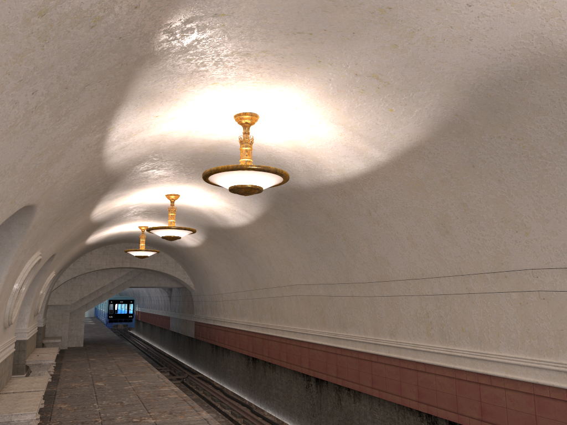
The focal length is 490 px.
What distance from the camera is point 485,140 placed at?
15.6ft

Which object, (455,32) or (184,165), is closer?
(455,32)

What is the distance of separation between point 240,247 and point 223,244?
3.19 feet

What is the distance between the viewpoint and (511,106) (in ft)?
14.0

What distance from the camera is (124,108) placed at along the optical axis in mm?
4386

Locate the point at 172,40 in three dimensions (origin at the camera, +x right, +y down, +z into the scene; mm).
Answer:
(-786, -1222, 3479)

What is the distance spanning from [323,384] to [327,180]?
4792 millimetres

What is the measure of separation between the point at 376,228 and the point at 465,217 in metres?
1.74

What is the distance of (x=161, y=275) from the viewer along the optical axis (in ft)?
70.8

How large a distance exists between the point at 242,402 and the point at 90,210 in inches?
308

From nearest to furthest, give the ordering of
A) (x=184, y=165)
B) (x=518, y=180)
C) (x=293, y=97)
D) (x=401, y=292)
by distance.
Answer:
(x=518, y=180) < (x=293, y=97) < (x=401, y=292) < (x=184, y=165)

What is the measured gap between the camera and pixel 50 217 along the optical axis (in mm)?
6526

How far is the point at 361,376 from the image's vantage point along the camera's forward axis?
27.7ft

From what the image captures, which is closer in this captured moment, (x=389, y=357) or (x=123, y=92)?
(x=123, y=92)

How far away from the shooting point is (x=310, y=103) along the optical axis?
211 inches

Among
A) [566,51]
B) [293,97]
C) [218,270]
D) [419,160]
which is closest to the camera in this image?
[566,51]

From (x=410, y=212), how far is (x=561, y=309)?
2.10 m

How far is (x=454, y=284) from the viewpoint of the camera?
6.28 metres

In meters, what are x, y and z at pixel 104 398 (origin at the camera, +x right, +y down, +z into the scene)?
(-3.47, 3.59, 9.50)

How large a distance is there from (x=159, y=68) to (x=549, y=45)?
9.64 ft

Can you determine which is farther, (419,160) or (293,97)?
(419,160)

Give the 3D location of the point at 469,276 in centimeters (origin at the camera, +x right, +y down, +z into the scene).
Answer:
(228, 79, 603)

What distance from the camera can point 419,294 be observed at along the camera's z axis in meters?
6.96
